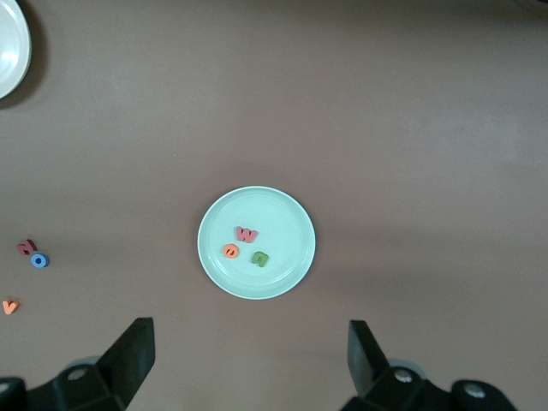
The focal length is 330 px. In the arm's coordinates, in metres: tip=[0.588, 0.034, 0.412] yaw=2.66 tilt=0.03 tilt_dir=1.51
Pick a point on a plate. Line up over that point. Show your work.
Plate: pixel (261, 220)
Going straight down, the gripper lands at: (264, 207)
Gap right in the image ≈ -0.006 m
Gap up in the image ≈ -0.023 m
Image right, in the arm's axes = (cos(yaw), sin(yaw)) = (cos(2.66), sin(2.66)) = (-0.886, 0.463)
Image up, in the arm's axes = (-sin(yaw), cos(yaw)) = (-0.463, -0.886)
Move = gap right * image right + gap up * image up = -0.006 * (-0.886, 0.463) + (-0.023) * (-0.463, -0.886) = (0.016, 0.018) m
Goal = tip + move = (0.588, 0.034) + (0.016, 0.018) = (0.604, 0.052) m
Distance to move = sqrt(0.016^2 + 0.018^2) = 0.024 m
Lined up already (within 0.02 m)? 0.024 >= 0.02, so no
